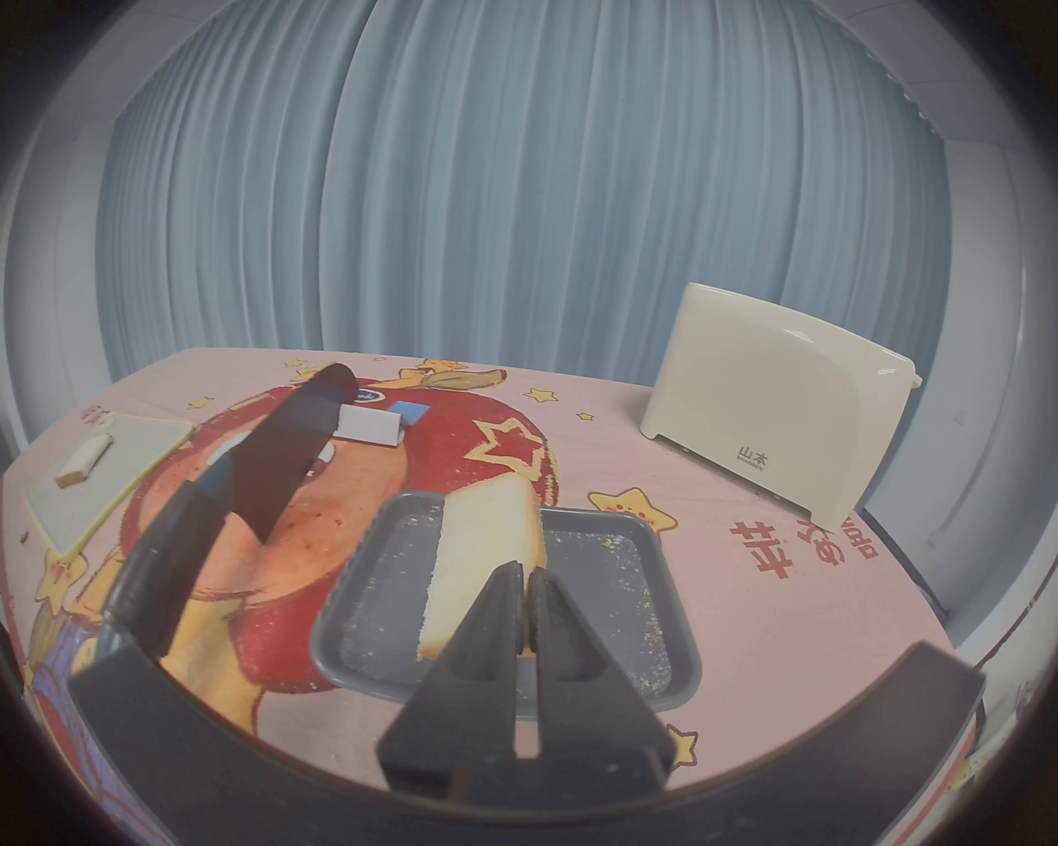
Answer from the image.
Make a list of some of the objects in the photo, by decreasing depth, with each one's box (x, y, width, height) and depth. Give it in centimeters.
1. white rectangular block: [334, 405, 69, 42]; 21.0 cm
2. gray baking tray: [311, 492, 389, 226]; 8.9 cm

